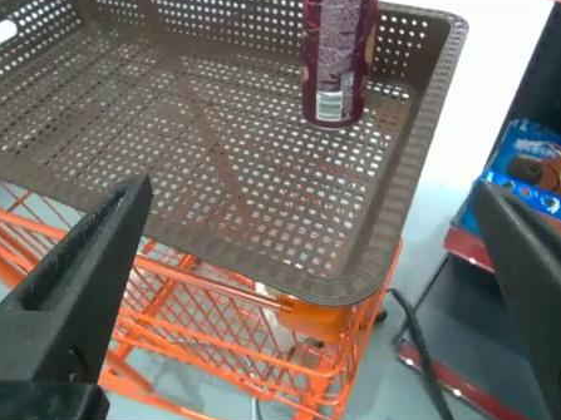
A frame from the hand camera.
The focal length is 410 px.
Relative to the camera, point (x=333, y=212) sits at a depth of 36.5 cm.
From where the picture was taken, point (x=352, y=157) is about 40.3 cm away.
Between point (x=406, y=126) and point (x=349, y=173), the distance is 8.8 cm.
